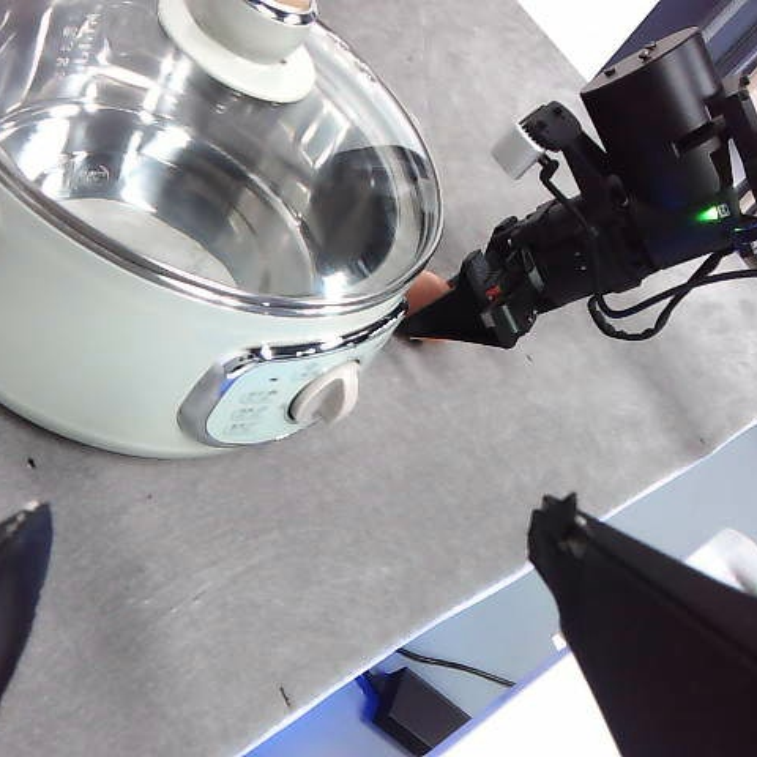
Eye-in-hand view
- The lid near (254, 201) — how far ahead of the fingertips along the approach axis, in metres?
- 0.321 m
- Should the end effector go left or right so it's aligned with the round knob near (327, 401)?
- Right
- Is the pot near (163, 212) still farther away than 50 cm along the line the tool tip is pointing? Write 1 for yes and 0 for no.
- 0
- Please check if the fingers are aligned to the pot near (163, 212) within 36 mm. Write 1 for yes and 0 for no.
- 0
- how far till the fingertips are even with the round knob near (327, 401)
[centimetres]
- 18.6 cm
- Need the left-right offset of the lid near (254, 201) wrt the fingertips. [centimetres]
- Left: 2.4 cm
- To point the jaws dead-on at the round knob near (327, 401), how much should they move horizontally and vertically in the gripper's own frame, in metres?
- Right: 0.014 m, down: 0.052 m
